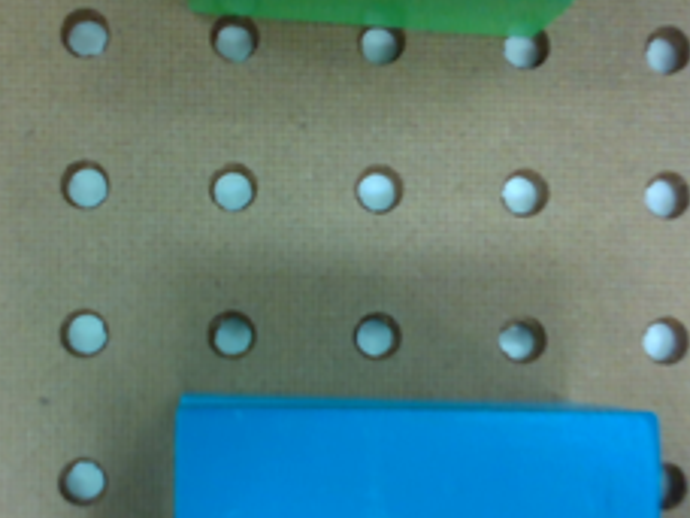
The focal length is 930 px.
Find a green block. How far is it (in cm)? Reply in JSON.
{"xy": [458, 13], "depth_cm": 15.1}
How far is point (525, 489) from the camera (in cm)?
13.1
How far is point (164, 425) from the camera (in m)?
0.159
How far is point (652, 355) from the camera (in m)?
0.165
